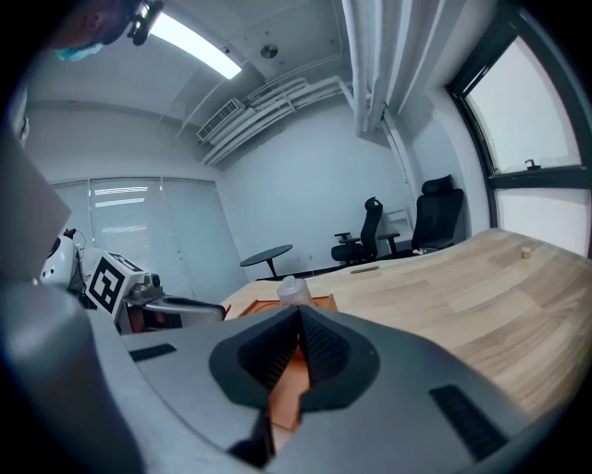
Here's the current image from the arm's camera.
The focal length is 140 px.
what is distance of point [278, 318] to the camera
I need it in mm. 89 mm.
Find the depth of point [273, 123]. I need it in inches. 83.4 in.
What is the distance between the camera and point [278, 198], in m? 2.320 m.
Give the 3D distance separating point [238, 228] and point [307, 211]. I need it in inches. 57.8 in.
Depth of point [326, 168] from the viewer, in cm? 197.5 cm.
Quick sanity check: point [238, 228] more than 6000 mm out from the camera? No.
